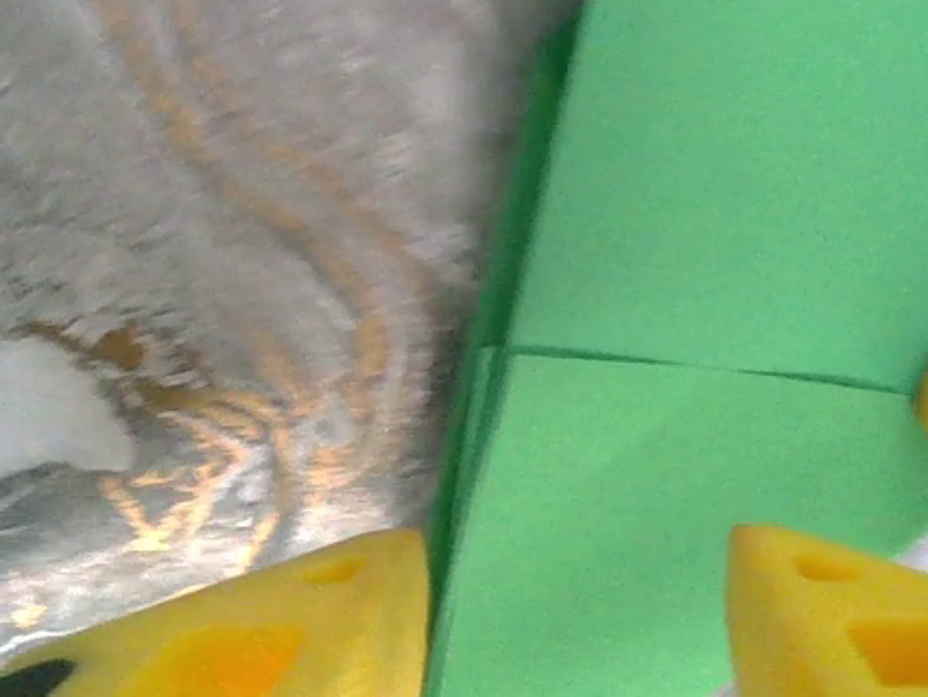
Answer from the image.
Gripper-view vertical move to the paper located at x=848, y=55	up
fingertips to the paper located at x=848, y=55 along approach axis (mm)	60
the paper located at x=848, y=55 left/right of gripper	right
